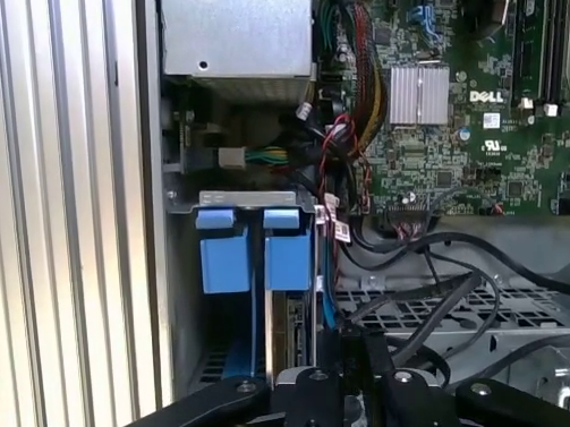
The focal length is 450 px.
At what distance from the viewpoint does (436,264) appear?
365 millimetres

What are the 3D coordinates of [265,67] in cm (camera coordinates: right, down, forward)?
(-0.8, -6.2, 19.1)

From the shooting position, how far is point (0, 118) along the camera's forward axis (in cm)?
35.4

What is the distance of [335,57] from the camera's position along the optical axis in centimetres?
32.6

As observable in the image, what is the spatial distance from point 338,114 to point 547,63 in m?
0.163

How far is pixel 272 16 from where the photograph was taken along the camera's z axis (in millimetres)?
188

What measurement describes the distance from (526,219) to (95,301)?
0.362m

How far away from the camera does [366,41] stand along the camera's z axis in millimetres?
260

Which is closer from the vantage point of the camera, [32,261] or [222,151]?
[222,151]

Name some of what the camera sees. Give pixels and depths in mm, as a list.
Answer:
- disk (289, 331): 223 mm

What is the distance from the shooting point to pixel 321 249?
0.927 feet

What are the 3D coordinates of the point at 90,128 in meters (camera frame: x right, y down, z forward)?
(-0.152, -0.066, 0.359)

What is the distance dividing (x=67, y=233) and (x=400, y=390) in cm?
33.4

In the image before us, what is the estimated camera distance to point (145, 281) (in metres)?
0.375

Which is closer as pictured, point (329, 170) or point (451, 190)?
point (329, 170)

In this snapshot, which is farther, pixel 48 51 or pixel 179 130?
pixel 48 51

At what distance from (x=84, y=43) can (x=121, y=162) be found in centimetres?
9.4

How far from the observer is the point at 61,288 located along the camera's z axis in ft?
1.226
